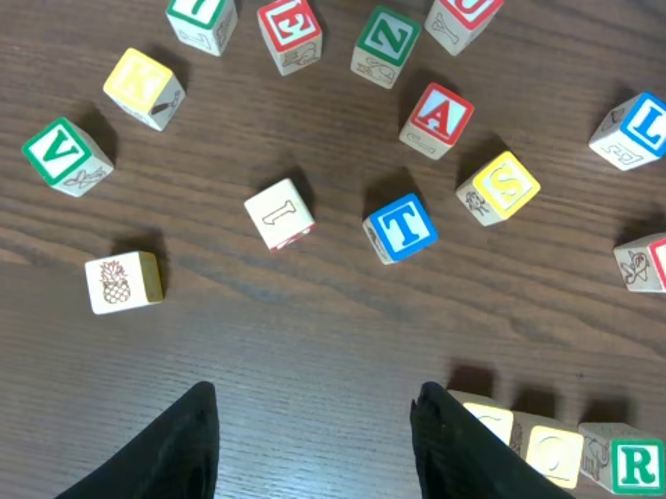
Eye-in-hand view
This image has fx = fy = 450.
Operator: How far away from the viewer does the spot at [602, 420] sit?
1. 11.3in
2. 6.9in
3. 18.4in
Robot: 1. 11.3in
Operator: Guess how far the spot at [339, 433] is from the lens.
1. 10.8in
2. 18.4in
Robot: 1. 10.8in
Operator: i need the depth for the spot at [56, 196]
1. 6.2in
2. 18.7in
3. 3.6in
4. 10.7in
Robot: 4. 10.7in
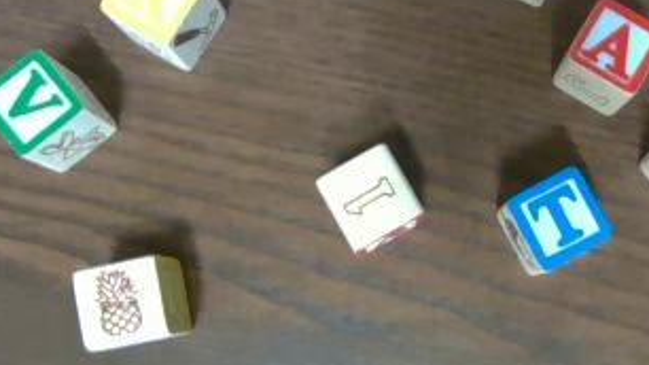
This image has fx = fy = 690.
Operator: How far away from the viewer does the spot at [531, 257] sit?
1. 9.8in
2. 15.4in
Robot: 1. 9.8in
Operator: Guess how far the spot at [253, 351] is from the lens.
1. 11.0in
2. 19.4in
Robot: 1. 11.0in
Operator: i need the depth for the spot at [26, 119]
1. 24.0in
2. 16.1in
3. 36.0in
4. 10.7in
Robot: 4. 10.7in
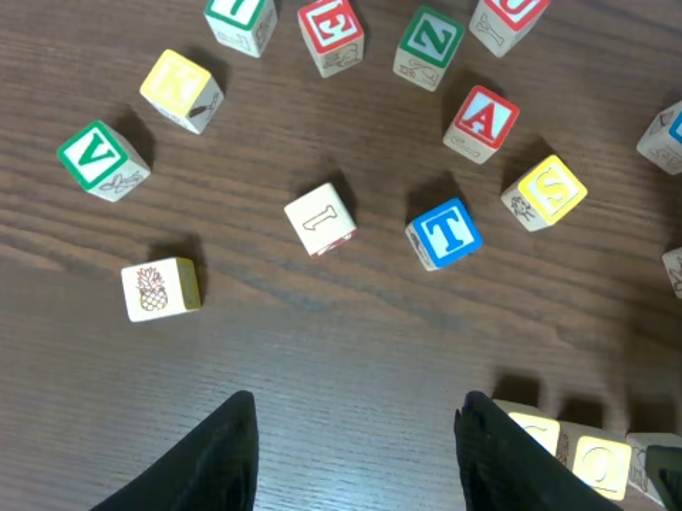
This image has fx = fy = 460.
Operator: How far away from the viewer does the spot at [243, 447] sit?
1. 9.7in
2. 3.3in
3. 2.0in
4. 5.7in
Robot: 2. 3.3in
Operator: Guess how far the spot at [372, 195] is from the lens.
1. 5.3in
2. 11.2in
3. 23.6in
Robot: 2. 11.2in
Operator: i need the depth for the spot at [498, 243]
1. 11.1in
2. 6.3in
Robot: 1. 11.1in
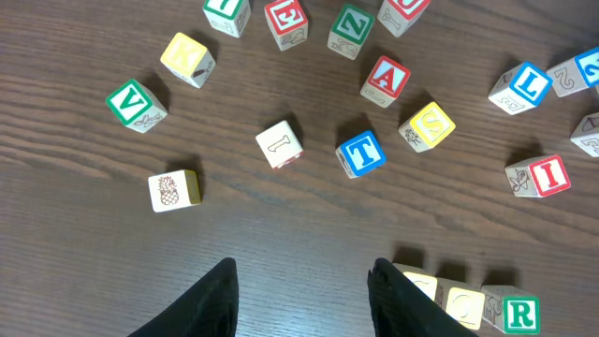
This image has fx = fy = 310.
Operator: How far away from the viewer does the spot at [282, 207] sit?
1. 5.1in
2. 11.0in
3. 23.6in
4. 2.4in
Robot: 2. 11.0in
Operator: Guess how far the spot at [340, 253] is from the lens.
1. 17.8in
2. 6.7in
3. 10.9in
Robot: 3. 10.9in
Operator: i need the depth for the spot at [582, 146]
1. 6.9in
2. 11.3in
Robot: 2. 11.3in
